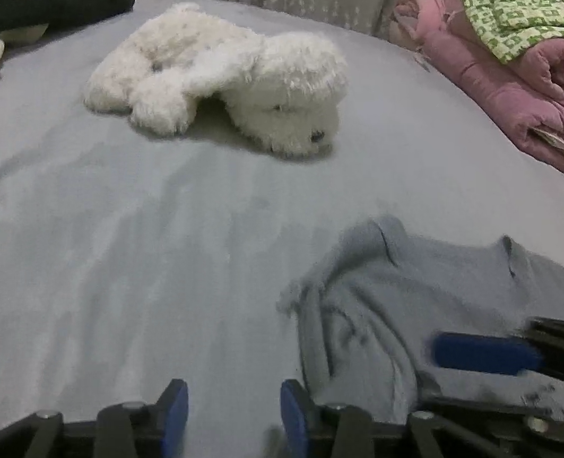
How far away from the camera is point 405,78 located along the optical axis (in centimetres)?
81.2

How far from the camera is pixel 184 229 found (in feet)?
0.84

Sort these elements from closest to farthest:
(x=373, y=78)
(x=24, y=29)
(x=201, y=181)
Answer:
(x=201, y=181) → (x=24, y=29) → (x=373, y=78)

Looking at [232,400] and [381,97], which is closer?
[232,400]

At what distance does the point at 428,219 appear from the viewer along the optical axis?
0.36 meters

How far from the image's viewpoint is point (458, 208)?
1.313 feet

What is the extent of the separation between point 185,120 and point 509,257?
0.33 meters

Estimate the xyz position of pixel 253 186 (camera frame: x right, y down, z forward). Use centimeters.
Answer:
(-2.2, -3.4, 31.6)

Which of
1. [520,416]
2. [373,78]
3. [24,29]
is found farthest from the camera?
[373,78]

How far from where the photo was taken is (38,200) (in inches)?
9.42

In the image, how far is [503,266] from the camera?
1.105 feet

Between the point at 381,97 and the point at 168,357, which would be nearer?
the point at 168,357

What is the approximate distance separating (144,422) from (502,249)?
0.38 metres

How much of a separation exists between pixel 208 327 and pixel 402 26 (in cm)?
199.3

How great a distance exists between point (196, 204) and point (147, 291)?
8.8 centimetres

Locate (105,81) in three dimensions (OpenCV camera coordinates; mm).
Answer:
(-170, -155, 352)

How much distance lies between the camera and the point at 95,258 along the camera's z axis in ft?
0.71

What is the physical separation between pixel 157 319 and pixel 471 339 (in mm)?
163

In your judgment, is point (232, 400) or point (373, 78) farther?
point (373, 78)

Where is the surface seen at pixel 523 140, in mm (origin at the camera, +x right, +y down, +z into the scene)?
(513, -206, 717)

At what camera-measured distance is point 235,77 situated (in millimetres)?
322

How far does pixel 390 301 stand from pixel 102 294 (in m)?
0.18

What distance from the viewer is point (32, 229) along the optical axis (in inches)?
8.59
